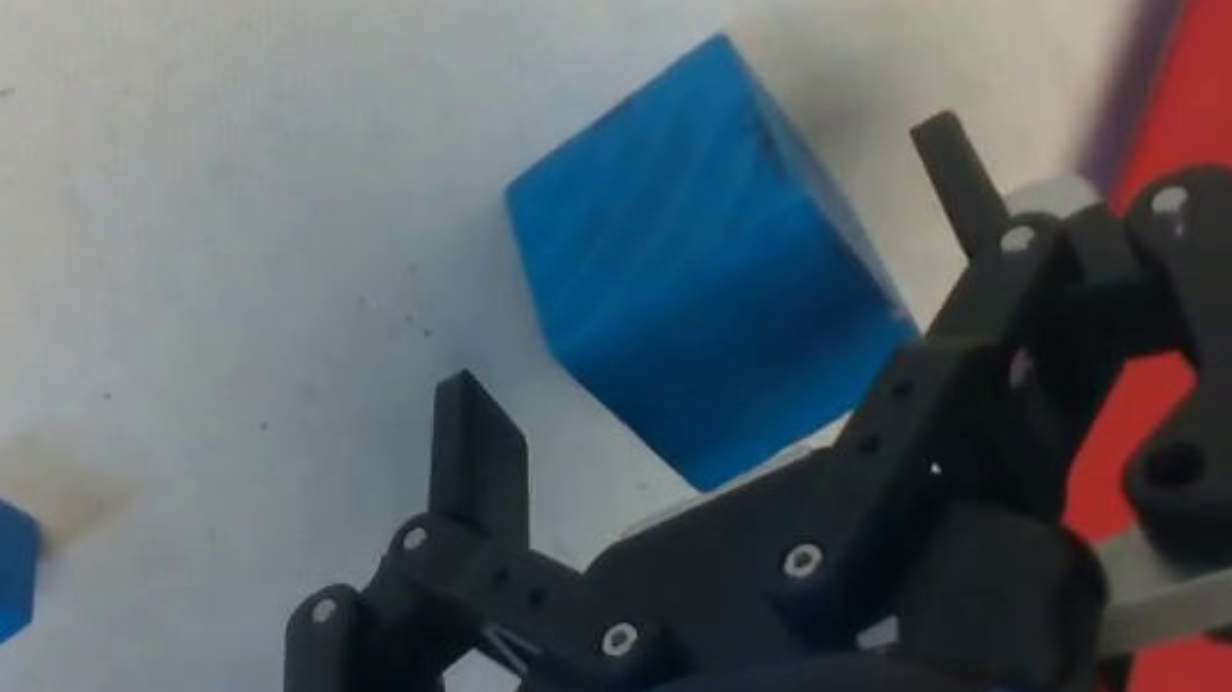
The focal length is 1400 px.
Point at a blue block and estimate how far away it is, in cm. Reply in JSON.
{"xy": [711, 289], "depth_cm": 22.0}
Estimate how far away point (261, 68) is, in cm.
23.9
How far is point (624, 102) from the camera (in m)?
0.25
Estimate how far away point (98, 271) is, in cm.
26.4
